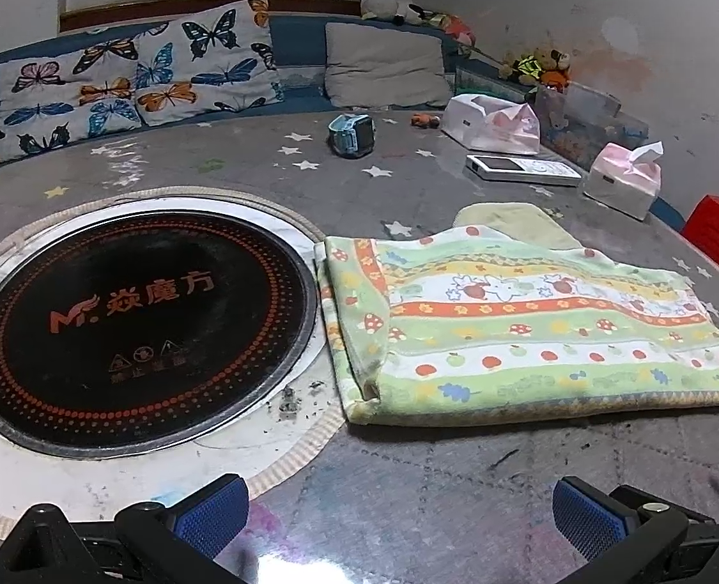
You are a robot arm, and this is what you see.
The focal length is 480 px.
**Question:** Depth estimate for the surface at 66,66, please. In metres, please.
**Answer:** 1.387 m.

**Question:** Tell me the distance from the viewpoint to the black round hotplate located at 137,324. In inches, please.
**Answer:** 10.4 in.

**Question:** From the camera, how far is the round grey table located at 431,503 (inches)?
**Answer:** 7.5 in.

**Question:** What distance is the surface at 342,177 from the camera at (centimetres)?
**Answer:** 45.5 cm.

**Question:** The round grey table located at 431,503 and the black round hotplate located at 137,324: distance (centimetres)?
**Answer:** 19.6 cm.

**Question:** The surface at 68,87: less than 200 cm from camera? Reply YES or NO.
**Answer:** YES.

